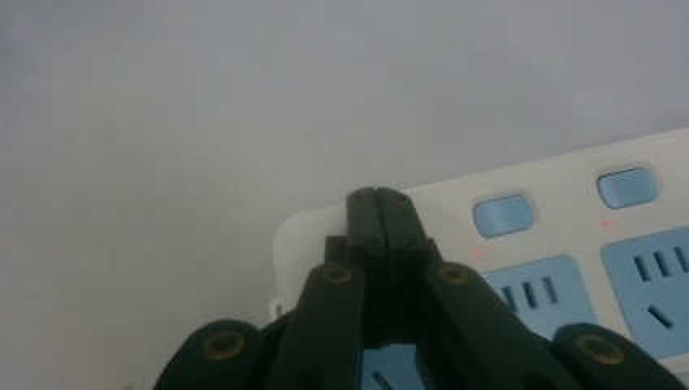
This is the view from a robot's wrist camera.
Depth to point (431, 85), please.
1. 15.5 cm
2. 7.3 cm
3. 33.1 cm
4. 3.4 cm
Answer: 1
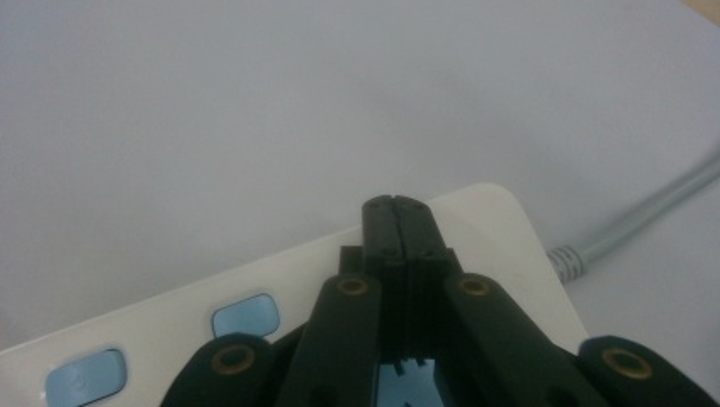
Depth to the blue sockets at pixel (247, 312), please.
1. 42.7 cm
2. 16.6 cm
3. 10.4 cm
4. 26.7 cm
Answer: 3
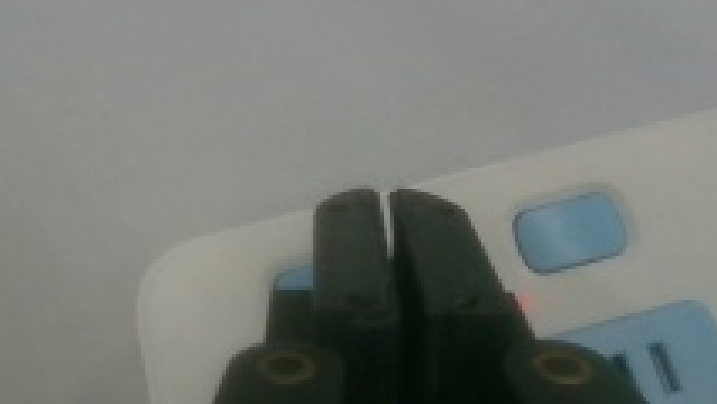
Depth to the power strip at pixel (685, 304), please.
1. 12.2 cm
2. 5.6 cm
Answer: 1
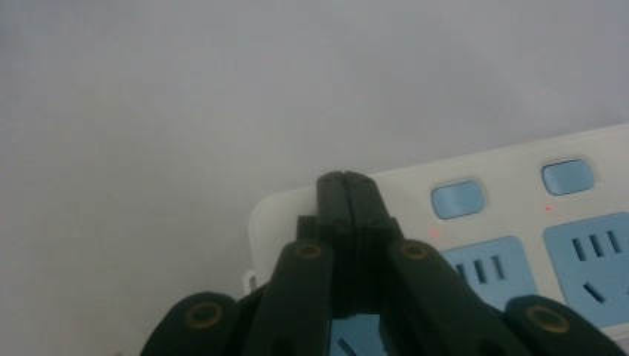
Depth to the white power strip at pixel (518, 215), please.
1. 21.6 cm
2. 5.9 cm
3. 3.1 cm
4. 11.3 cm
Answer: 4
